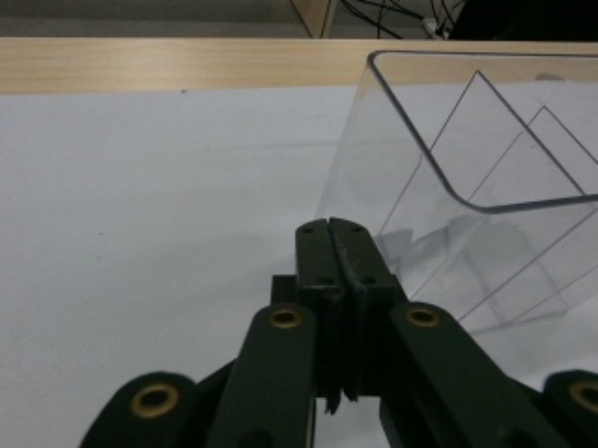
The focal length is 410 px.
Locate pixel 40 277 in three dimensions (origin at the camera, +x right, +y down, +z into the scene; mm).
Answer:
(-106, 22, 164)

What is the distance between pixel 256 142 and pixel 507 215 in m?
0.167

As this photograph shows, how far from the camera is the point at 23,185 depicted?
189 mm

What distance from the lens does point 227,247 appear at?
18.9 centimetres

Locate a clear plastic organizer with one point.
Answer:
[507, 196]

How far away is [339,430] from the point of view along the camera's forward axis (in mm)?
150

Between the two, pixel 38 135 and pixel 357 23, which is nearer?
pixel 38 135

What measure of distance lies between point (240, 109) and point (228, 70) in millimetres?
75

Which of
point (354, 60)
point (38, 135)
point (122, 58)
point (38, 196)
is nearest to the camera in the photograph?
point (38, 196)

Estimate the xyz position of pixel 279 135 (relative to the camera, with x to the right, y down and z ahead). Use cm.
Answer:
(-1.2, -5.3, 24.3)

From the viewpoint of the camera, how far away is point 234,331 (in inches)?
6.51

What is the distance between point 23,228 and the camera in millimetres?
175

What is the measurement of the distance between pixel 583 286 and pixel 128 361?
0.188 m

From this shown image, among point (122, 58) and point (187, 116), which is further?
point (122, 58)

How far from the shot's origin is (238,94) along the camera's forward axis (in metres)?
0.260

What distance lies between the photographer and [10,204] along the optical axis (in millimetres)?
182

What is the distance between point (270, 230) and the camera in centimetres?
19.9

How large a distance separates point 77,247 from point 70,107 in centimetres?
9.7
